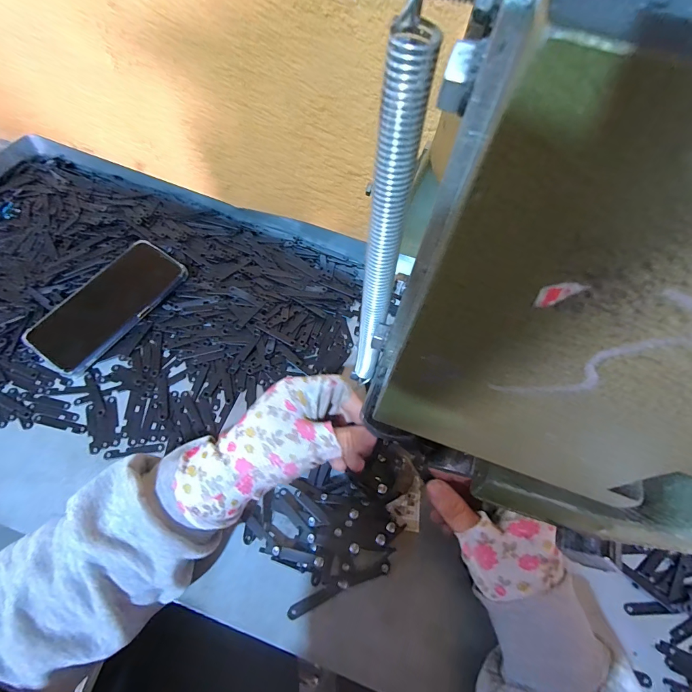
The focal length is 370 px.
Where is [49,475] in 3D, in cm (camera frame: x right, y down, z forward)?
(-26.7, 11.7, 33.2)

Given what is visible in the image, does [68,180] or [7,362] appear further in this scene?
[68,180]

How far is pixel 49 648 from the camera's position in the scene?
225mm

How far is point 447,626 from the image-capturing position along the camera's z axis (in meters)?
0.301

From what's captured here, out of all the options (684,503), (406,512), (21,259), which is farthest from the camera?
(21,259)

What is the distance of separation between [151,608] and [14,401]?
24.6 centimetres

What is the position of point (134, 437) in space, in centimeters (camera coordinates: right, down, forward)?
(-20.1, 8.8, 35.1)

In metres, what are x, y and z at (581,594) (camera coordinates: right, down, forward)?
(0.205, 0.217, 0.321)

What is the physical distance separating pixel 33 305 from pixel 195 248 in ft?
0.597

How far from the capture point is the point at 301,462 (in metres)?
0.262

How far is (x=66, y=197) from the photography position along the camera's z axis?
471 mm

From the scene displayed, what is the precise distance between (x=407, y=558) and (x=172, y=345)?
0.316 meters

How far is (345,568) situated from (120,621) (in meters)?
0.161

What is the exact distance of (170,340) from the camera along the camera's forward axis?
15.80 inches

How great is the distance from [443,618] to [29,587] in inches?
11.73

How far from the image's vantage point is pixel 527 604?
0.769ft

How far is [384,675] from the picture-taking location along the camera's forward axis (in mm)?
285

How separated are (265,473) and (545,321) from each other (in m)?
0.230

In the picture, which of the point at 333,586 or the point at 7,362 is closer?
the point at 333,586

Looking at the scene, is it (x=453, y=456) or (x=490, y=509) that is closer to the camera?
(x=453, y=456)

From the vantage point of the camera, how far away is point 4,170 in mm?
491

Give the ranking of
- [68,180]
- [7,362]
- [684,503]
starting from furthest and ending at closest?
[68,180]
[7,362]
[684,503]

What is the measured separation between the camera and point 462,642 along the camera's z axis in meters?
0.294
